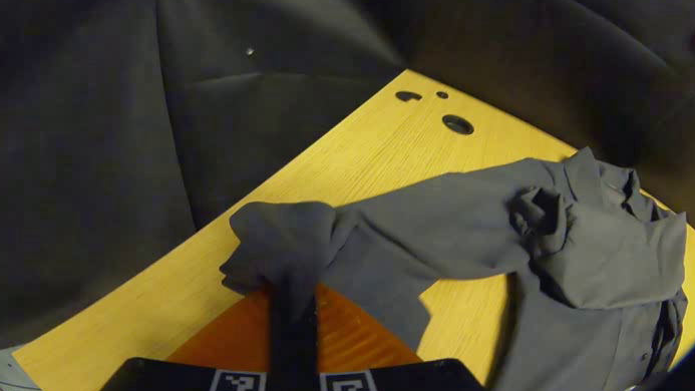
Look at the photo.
the spot at [439, 193] to the spot at [457, 333] depth separation (centimetres) = 10.5
the spot at [147, 356] depth from viewpoint (centimetres) = 16.4
the spot at [248, 11] depth (centimetres) = 44.7
the spot at [168, 263] depth value (centimetres) = 22.4
the spot at [480, 99] depth value (centimetres) = 56.0
the spot at [358, 225] z-depth (centimetres) = 28.3
the spot at [147, 356] ↔ the spot at [457, 333] distance (centimetres) = 23.2
